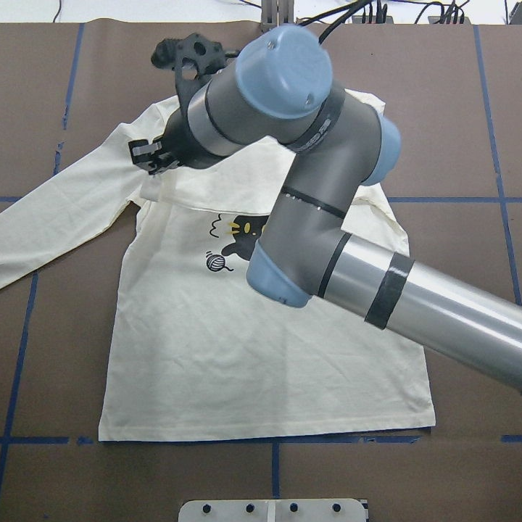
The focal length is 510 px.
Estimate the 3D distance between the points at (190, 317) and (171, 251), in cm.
12.2
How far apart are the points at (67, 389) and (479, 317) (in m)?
0.620
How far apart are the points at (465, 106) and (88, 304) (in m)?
0.776
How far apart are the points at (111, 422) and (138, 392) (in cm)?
5.6
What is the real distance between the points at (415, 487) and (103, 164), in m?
0.741
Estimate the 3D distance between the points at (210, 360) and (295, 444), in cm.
18.2
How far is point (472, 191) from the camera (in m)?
0.907
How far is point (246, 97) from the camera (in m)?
0.449
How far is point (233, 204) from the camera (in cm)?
83.7
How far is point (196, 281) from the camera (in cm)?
84.0
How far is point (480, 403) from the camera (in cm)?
78.2
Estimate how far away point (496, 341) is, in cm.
46.9
